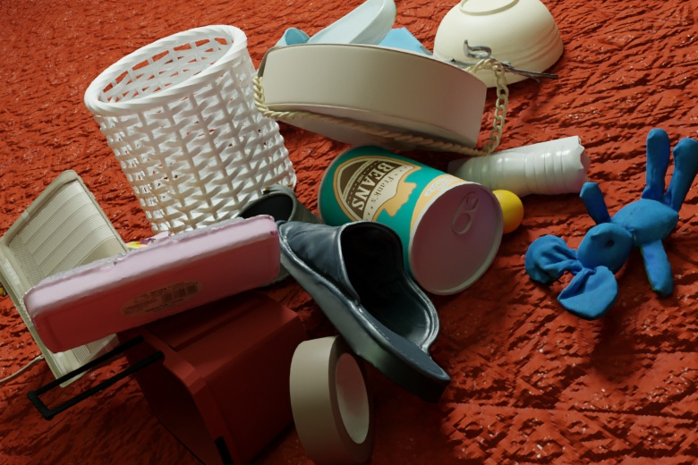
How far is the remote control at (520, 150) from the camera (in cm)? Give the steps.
Edges: (448, 164), (589, 159)
Actual span across the view ~ 14.0 cm
Span in pixels = sqrt((589 - 448)**2 + (164 - 159)**2) = 141 px
Focal length ~ 820 px
Distance from the camera = focal length * actual span / span in pixels = 820 * 14.0 / 141 = 81.4 cm
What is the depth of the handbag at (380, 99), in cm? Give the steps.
Edges: (254, 83), (506, 109)
Actual span across the view ~ 25.6 cm
Span in pixels = sqrt((506 - 254)**2 + (109 - 83)**2) = 253 px
Distance from the camera = focal length * actual span / span in pixels = 820 * 25.6 / 253 = 83.0 cm
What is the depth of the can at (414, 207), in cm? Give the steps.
Edges: (335, 158), (490, 264)
Actual span across the view ~ 17.1 cm
Span in pixels = sqrt((490 - 335)**2 + (264 - 158)**2) = 188 px
Distance from the camera = focal length * actual span / span in pixels = 820 * 17.1 / 188 = 74.6 cm
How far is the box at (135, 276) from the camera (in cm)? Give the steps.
Edges: (31, 321), (279, 240)
Actual span across the view ~ 21.4 cm
Span in pixels = sqrt((279 - 31)**2 + (321 - 240)**2) = 261 px
Distance from the camera = focal length * actual span / span in pixels = 820 * 21.4 / 261 = 67.2 cm
